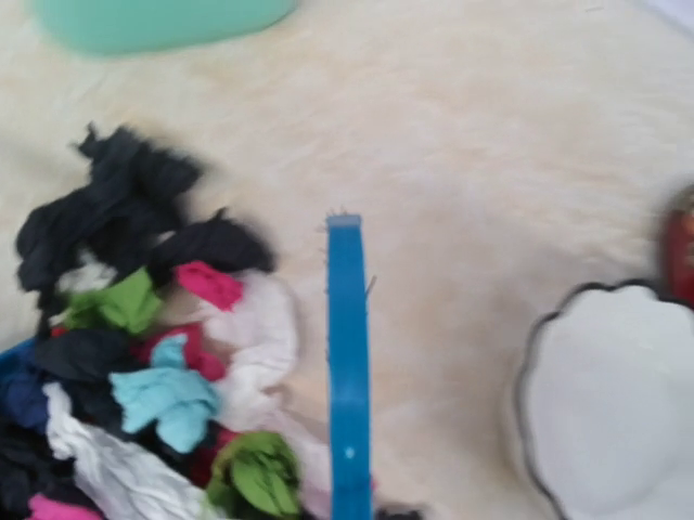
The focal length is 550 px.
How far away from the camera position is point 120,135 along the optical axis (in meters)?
0.28

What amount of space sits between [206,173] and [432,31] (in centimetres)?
19.2

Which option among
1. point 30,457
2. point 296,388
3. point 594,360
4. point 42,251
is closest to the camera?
point 30,457

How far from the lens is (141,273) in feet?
0.82

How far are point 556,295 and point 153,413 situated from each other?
9.17 inches

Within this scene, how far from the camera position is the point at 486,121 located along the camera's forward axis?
35.3 centimetres

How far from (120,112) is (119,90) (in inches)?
0.65

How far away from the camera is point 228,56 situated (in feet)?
1.11

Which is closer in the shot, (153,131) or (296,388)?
(296,388)

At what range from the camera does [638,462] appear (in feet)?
0.92

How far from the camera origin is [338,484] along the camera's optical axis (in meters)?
0.10

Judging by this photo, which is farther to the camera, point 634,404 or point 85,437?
point 634,404

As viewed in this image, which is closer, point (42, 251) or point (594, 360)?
point (42, 251)

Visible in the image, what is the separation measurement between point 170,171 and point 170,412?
127 mm

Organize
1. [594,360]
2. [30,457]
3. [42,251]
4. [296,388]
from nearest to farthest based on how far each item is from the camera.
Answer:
[30,457], [42,251], [296,388], [594,360]

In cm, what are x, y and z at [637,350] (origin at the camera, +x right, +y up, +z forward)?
(17.4, -5.3, 30.1)

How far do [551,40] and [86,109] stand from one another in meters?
0.34

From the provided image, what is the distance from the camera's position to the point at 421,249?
31.4 centimetres

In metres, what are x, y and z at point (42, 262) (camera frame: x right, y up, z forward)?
(-0.142, -0.001, 0.244)

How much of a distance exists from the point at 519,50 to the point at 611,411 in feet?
0.85

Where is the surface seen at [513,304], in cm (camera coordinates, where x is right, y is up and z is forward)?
(9.9, -2.6, 31.1)

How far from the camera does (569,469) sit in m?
0.27

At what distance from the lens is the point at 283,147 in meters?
0.32
